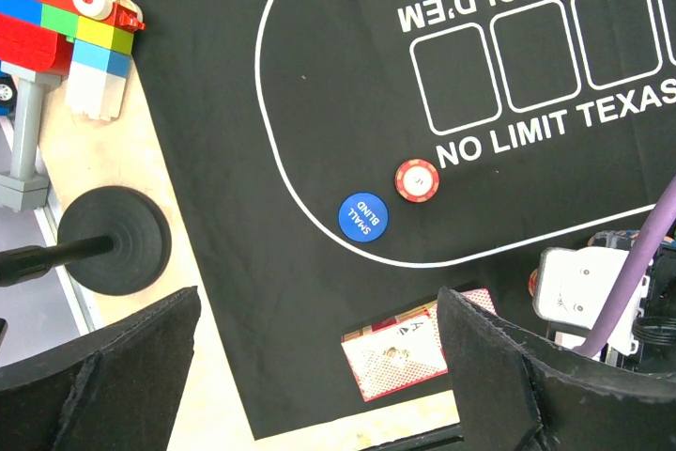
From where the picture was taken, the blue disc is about 39.7 cm away.
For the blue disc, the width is 4.8 cm.
